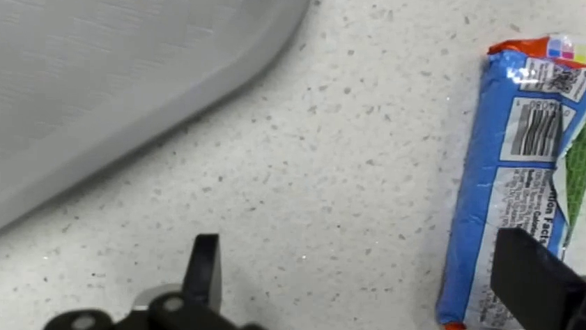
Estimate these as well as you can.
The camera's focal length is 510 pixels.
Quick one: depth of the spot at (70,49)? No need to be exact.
7 inches
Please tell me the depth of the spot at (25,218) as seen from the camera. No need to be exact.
8 inches
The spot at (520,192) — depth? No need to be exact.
8 inches
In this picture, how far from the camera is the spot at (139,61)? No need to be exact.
7 inches
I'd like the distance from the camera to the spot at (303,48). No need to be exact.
8 inches
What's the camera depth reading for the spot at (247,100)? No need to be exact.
8 inches
